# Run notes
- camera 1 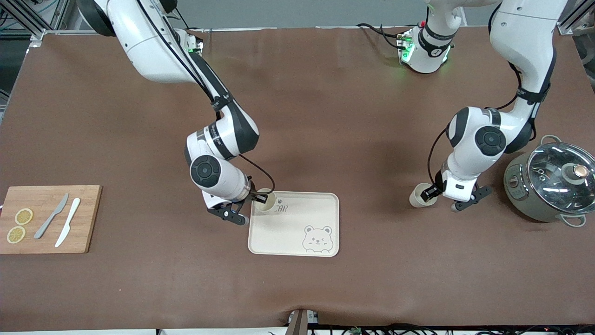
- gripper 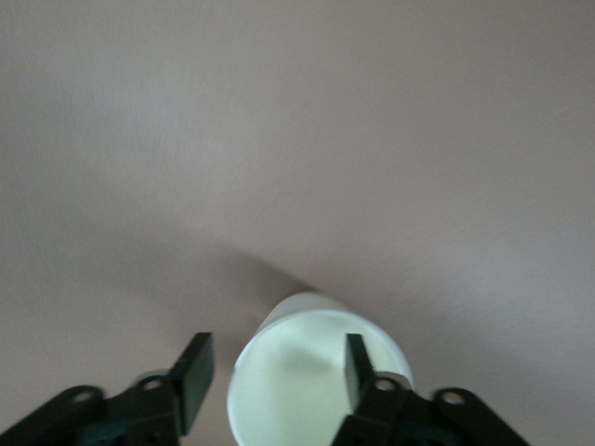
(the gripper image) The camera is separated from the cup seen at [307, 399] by 20.5cm.
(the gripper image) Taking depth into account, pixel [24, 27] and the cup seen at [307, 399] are 27.6cm apart.
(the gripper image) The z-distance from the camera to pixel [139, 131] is 22.0cm.
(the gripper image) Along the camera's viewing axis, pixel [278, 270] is 22.8cm out.
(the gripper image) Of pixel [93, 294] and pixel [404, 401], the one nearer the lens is pixel [404, 401].
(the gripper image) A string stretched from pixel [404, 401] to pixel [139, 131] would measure 20.5cm.
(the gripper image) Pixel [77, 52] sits 21.6cm from the camera.
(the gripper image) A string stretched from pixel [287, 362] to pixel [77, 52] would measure 22.9cm.
